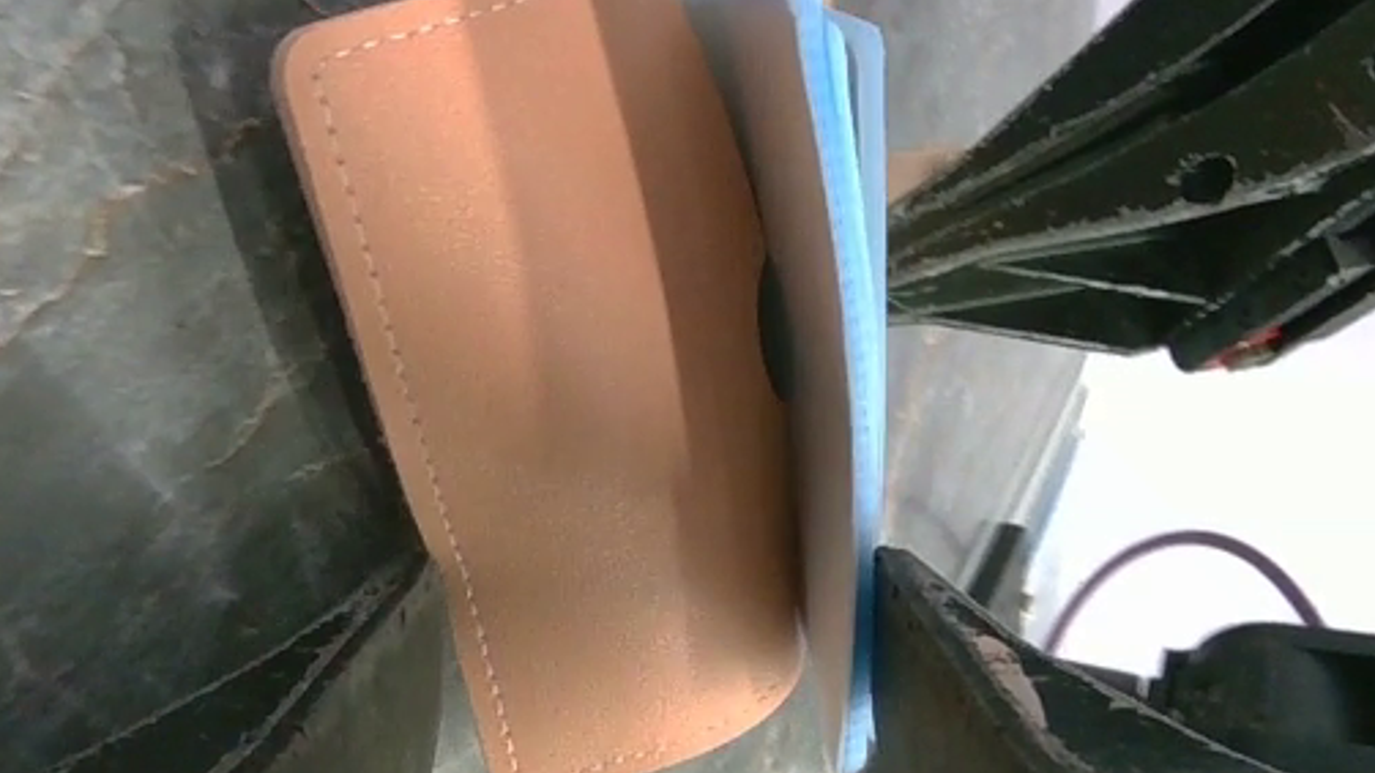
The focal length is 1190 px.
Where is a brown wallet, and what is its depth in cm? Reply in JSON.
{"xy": [507, 118], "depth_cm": 12.1}
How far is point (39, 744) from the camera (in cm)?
10.6
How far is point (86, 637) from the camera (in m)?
0.109
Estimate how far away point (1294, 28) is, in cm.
19.1
